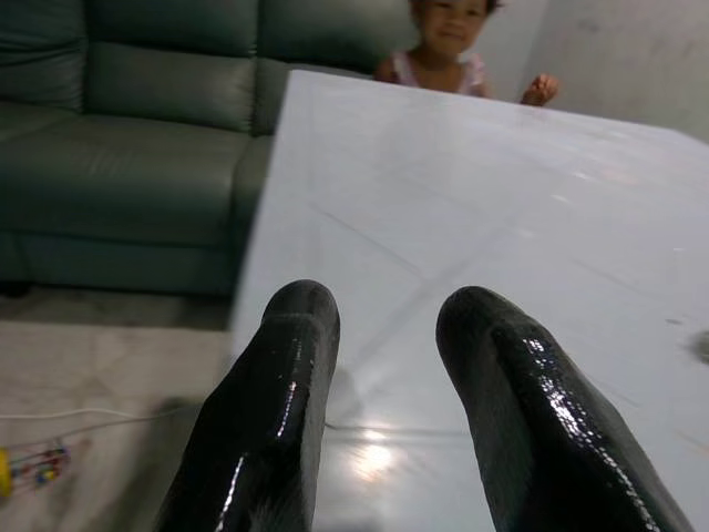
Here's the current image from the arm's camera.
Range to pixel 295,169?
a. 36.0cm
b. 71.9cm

a

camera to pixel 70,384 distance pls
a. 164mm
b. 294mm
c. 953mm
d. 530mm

c

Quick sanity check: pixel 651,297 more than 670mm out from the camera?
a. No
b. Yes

a

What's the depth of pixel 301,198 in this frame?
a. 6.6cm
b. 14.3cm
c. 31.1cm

c

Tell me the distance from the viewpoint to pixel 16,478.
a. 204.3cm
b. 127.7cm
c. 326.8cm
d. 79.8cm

d

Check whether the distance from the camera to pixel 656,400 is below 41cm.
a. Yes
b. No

a

